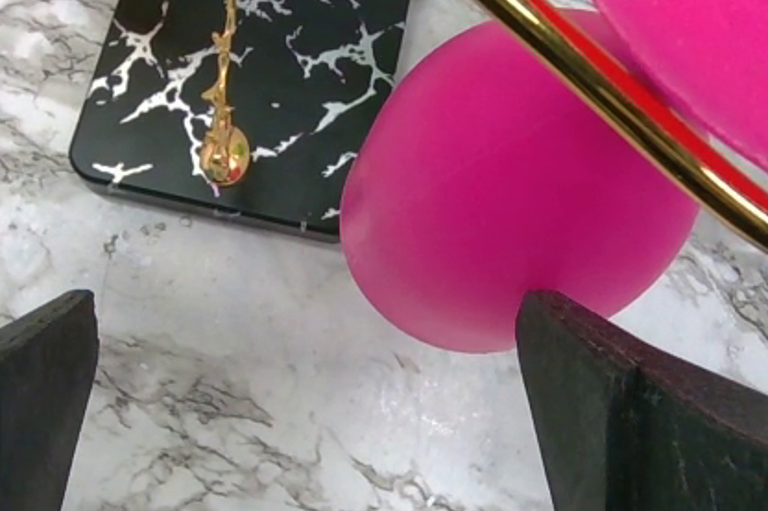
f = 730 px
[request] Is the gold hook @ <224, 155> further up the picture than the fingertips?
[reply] yes
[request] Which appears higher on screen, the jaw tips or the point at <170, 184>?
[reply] the point at <170, 184>
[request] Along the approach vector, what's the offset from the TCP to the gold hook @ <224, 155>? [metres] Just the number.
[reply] 0.145
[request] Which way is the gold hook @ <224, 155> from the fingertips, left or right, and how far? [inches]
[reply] left by 1.7
